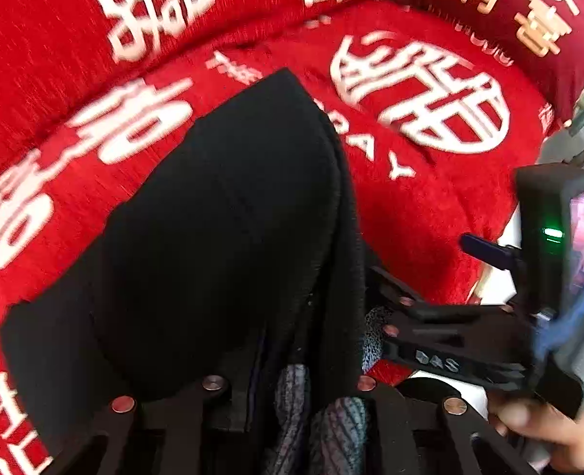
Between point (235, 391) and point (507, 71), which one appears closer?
point (235, 391)

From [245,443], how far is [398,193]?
247 mm

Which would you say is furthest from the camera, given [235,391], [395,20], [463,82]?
[395,20]

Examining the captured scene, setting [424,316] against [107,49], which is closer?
[424,316]

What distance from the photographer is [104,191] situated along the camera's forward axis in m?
0.247

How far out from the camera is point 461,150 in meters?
0.311

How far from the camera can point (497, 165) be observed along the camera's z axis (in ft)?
1.015

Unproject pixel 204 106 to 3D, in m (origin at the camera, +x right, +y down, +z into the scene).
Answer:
(-0.100, -0.152, 0.310)

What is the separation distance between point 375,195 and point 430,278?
0.282 feet

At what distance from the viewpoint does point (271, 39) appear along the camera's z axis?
435 millimetres

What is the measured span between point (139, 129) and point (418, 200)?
30.8 centimetres

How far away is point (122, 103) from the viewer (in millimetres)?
331

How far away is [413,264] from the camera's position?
23.1cm

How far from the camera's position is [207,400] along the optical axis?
6.8 centimetres

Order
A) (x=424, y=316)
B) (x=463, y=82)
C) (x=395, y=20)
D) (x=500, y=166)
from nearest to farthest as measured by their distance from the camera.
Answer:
(x=424, y=316) < (x=500, y=166) < (x=463, y=82) < (x=395, y=20)

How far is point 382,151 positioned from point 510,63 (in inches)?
19.13

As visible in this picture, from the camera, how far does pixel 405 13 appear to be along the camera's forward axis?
1.674 ft

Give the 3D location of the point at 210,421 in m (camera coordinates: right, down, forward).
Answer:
(-0.021, 0.047, 0.063)

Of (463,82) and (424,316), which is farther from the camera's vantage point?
(463,82)

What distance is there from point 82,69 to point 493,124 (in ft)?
1.908

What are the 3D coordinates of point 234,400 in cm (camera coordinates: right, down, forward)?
(-1.5, 4.3, 7.0)

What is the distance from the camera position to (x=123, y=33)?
0.954 feet

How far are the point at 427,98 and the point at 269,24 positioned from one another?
0.294 m
